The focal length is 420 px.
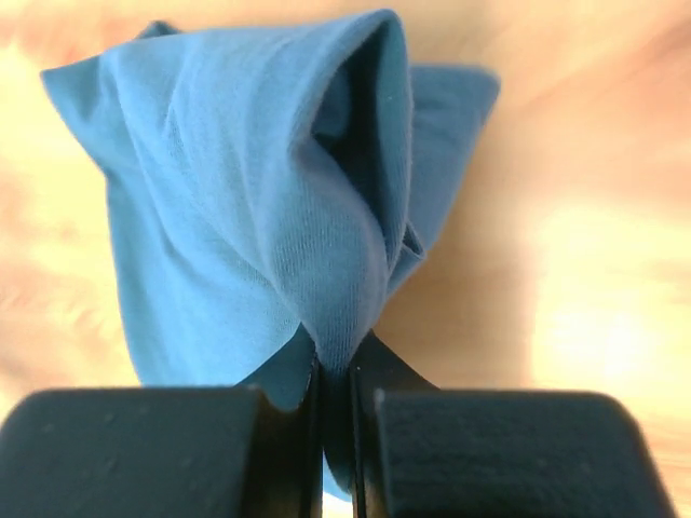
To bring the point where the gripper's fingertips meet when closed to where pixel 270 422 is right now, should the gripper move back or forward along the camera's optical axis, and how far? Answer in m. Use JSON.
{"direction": "back", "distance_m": 0.107}

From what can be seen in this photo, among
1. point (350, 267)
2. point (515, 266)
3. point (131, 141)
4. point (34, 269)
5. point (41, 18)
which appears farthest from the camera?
point (34, 269)

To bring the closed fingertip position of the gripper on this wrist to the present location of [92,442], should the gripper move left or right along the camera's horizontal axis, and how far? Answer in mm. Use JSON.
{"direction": "left", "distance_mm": 18}

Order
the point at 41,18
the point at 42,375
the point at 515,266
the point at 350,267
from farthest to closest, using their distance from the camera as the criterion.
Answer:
1. the point at 42,375
2. the point at 41,18
3. the point at 515,266
4. the point at 350,267

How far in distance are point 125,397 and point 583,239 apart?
7.68 inches

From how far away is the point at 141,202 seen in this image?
0.234 m

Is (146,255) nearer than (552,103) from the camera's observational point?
No

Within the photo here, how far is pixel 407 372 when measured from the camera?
0.086 meters

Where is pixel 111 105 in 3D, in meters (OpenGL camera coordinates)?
(-0.121, 0.080, -0.219)

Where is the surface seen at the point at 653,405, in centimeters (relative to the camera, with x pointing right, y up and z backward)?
(14.6, -6.9, -19.2)

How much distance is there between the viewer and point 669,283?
6.94 inches

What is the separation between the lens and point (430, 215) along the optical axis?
0.605ft

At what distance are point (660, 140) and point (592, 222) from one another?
1.55 inches

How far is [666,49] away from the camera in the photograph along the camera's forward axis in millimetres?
155

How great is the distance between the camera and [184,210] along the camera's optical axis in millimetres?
199

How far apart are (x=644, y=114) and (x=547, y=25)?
2.05 inches

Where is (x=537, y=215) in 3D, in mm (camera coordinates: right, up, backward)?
(88, 19, -186)

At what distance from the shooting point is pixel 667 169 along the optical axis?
16.6 cm

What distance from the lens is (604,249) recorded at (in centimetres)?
18.1

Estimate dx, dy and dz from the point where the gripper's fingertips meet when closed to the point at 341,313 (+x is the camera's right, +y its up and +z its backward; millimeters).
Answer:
(1, 8, 54)

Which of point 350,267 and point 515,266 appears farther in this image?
point 515,266

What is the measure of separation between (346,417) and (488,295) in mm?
134

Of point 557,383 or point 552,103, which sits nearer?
point 552,103

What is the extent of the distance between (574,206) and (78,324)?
1.092 ft

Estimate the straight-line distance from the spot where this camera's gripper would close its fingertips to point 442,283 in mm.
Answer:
80

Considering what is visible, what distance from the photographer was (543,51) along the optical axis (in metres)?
0.168
